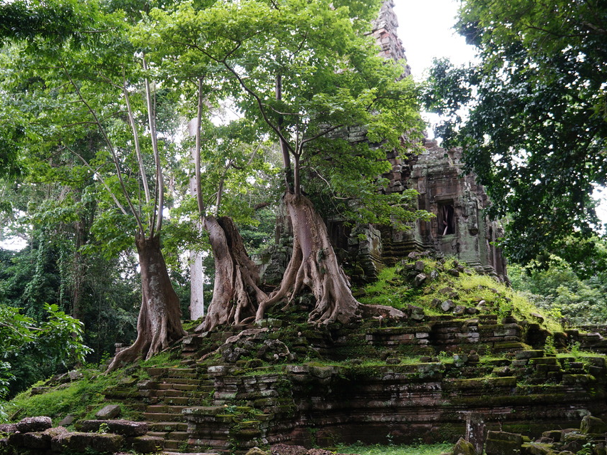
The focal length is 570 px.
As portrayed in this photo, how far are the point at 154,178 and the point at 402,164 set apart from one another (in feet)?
27.4

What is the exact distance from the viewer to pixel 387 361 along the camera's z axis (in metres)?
10.5

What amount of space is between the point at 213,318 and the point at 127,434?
234 inches

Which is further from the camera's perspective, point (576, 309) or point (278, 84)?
point (576, 309)

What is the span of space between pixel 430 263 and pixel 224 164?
631 centimetres

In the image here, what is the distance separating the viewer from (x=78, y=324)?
6.66 metres

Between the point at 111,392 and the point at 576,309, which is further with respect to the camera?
the point at 576,309

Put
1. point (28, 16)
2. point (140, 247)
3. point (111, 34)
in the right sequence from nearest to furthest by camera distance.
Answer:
point (28, 16) < point (111, 34) < point (140, 247)

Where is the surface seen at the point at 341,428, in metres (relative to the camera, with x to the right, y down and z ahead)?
(0.67, 3.50, 10.00)

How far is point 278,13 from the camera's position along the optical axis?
11460 millimetres

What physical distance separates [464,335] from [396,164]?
830 centimetres

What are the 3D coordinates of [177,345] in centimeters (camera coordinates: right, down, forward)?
(-286, 268, 1323)

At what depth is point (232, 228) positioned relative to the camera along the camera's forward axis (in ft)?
49.0

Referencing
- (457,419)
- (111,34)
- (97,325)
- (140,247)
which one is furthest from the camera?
(97,325)

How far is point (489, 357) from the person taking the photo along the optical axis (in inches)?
399

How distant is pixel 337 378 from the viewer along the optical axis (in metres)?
10.1

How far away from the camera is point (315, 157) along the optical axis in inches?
567

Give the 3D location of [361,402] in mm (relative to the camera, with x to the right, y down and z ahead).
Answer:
(1041, 3124, 10192)

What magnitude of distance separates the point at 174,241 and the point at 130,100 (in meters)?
3.77

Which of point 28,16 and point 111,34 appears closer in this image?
point 28,16

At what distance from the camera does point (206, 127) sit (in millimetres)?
16503

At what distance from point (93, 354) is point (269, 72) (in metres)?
12.8

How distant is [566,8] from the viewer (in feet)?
19.5
